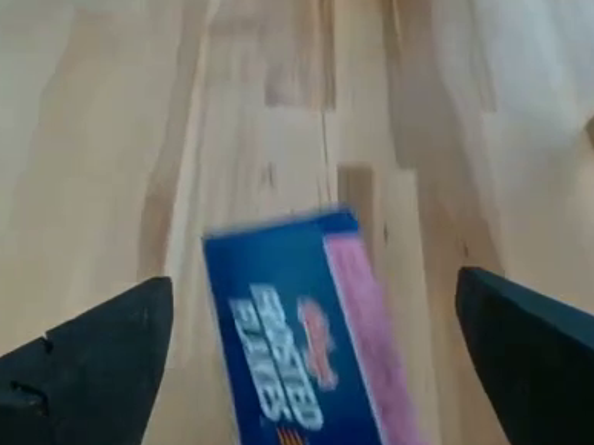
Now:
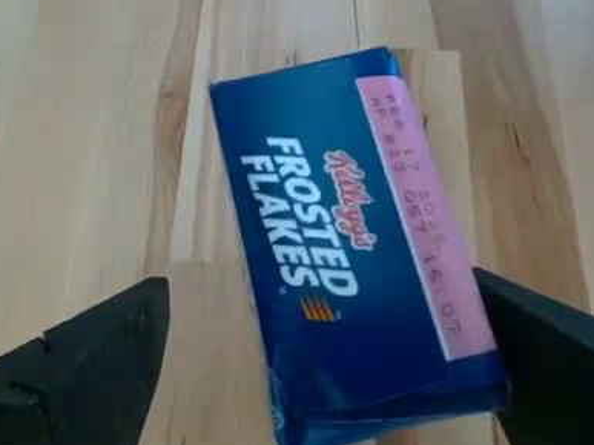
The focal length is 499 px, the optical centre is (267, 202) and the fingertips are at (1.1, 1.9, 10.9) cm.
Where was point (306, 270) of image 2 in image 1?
[282, 406]
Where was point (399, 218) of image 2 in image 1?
[357, 362]
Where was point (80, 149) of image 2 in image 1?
[70, 250]
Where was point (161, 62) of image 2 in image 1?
[149, 169]
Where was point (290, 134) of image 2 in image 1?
[269, 282]
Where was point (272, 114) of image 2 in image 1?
[254, 264]
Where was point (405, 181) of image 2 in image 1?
[366, 324]
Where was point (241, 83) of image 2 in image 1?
[230, 239]
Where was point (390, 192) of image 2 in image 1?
[349, 339]
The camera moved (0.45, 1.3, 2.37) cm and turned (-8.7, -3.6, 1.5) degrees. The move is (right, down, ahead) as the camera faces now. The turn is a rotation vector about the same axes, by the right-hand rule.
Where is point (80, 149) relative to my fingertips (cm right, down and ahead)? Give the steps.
In image 1: (70, 250)
Lens distortion: small
Corrected for the turn = (70, 250) rotated by (8.7, 3.6, -1.5) degrees = (106, 178)
Disparity in y = 178 - 149 = 29 px
Pixels from centre = 178 - 202 = -24 px
Depth = (focal length * move down - pixels from centre * move ahead) / disparity = (499 * 1.3 - (-24) * 2.37) / 29 = (648.7 - (-56.88)) / 29 = 705.58 / 29 = 24.3 cm
Right of the camera = (x - centre x) * depth / focal length = (80 - 267) * 24.3 / 499 = -9.1 cm
Down from the camera = (y - centre y) * depth / focal length = (149 - 202) * 24.3 / 499 = -2.6 cm
Offset = (right, down, depth) - fingertips = (-9.1, -2.6, 24.3) - (1.1, 1.9, 10.9) = (-10.2, -4.5, 13.4) cm
If I closed now, would that point be between the fingertips? no
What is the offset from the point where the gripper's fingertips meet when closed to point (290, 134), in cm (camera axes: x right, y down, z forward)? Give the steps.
In image 1: (269, 282)
Lens distortion: small
Corrected for the turn = (269, 282) rotated by (8.7, 3.6, -1.5) degrees = (301, 205)
Disparity in y = 205 - 134 = 71 px
Pixels from centre = 205 - 202 = 3 px
Depth = (focal length * move down - pixels from centre * move ahead) / disparity = (499 * 1.3 - 3 * 2.37) / 71 = (648.7 - 7.11) / 71 = 641.59 / 71 = 9.0 cm
Right of the camera = (x - centre x) * depth / focal length = (290 - 267) * 9.0 / 499 = 0.4 cm
Down from the camera = (y - centre y) * depth / focal length = (134 - 202) * 9.0 / 499 = -1.2 cm
Offset = (right, down, depth) - fingertips = (0.4, -1.2, 9.0) - (1.1, 1.9, 10.9) = (-0.7, -3.1, -1.9) cm
If I closed now, would that point be between the fingertips? no
